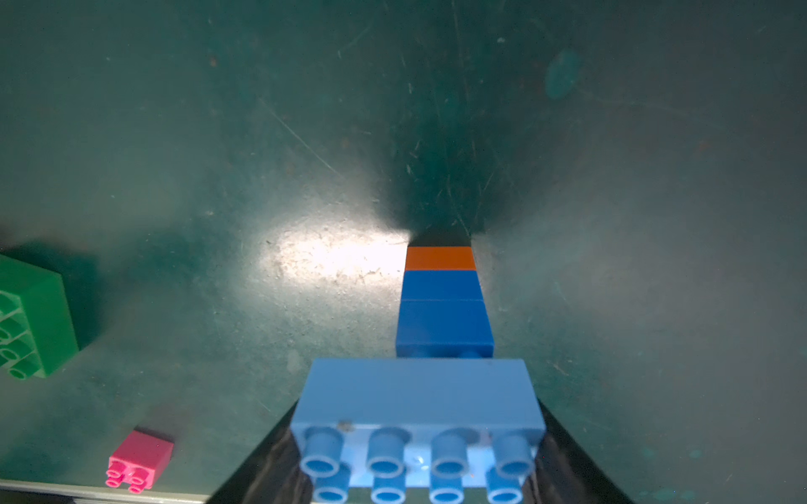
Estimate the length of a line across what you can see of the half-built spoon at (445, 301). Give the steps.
Physical span ≈ 3.2 cm
Opposite edges: (400, 301), (483, 301)
Apparent span = 483 - 400 = 83 px
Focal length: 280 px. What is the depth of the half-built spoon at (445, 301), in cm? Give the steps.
Depth = focal length * physical span / apparent span = 280 * 3.2 / 83 = 10.8 cm
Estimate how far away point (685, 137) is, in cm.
11.4
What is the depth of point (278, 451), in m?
0.070
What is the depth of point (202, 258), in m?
0.153
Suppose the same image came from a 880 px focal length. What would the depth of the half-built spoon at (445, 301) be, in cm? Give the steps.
Depth = focal length * physical span / apparent span = 880 * 3.2 / 83 = 33.9 cm
